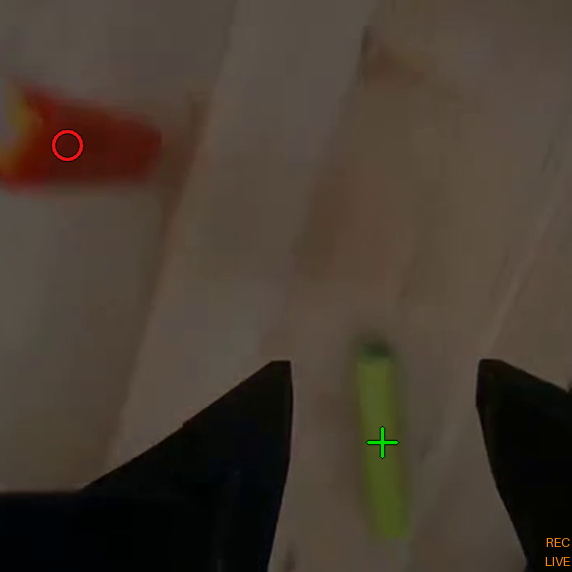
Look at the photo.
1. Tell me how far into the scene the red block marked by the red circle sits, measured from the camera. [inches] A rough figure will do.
5
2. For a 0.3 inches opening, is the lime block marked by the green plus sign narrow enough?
no
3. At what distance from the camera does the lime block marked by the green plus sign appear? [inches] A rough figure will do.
9
